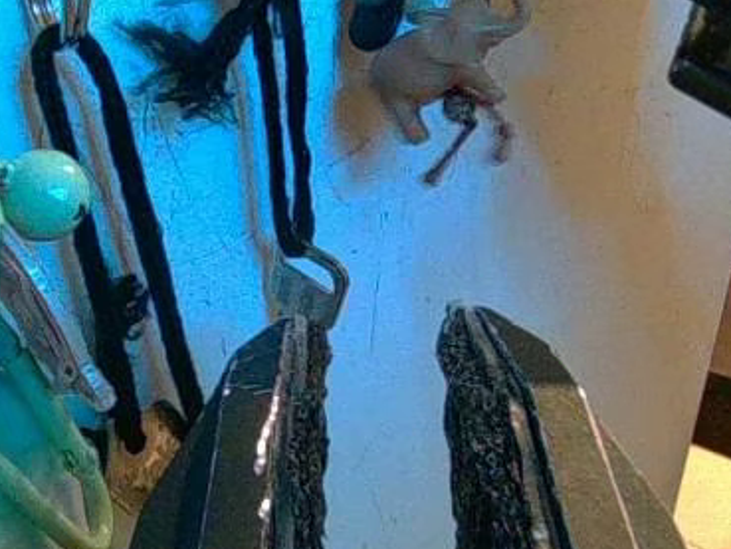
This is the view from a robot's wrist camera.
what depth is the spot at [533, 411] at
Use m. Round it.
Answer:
0.09 m
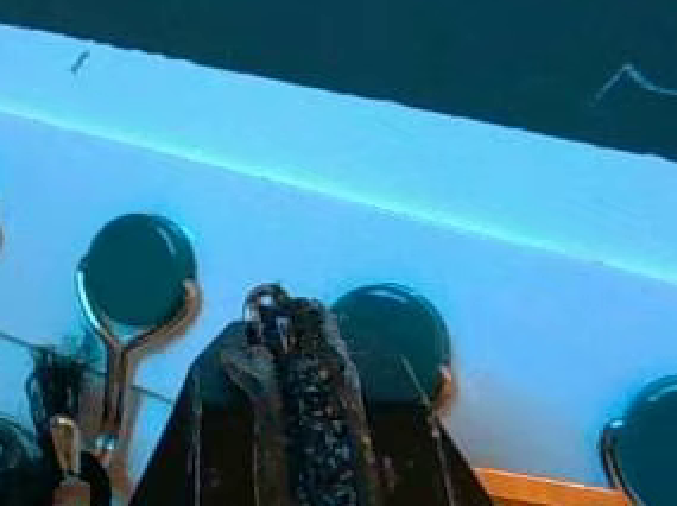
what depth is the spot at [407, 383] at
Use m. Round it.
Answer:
0.10 m
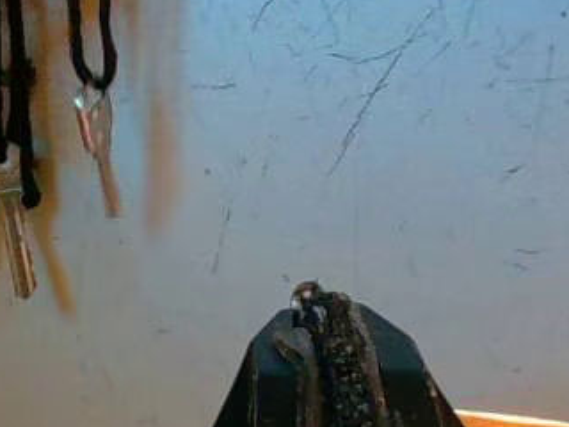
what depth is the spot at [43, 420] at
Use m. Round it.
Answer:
0.26 m
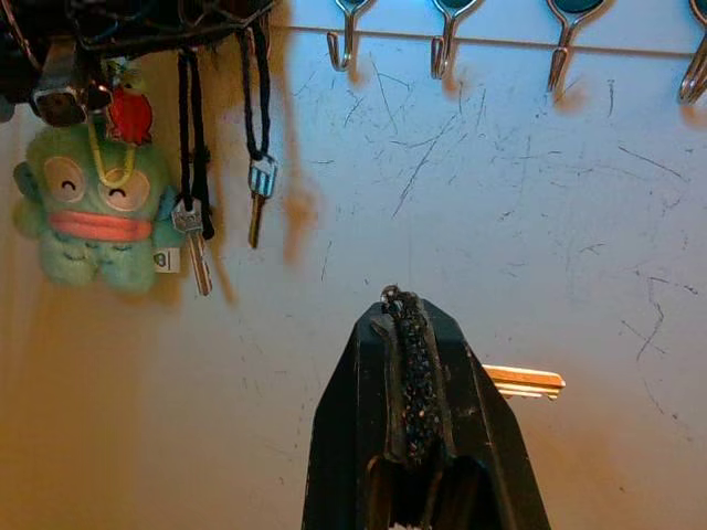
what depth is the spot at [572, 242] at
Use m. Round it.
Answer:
0.17 m
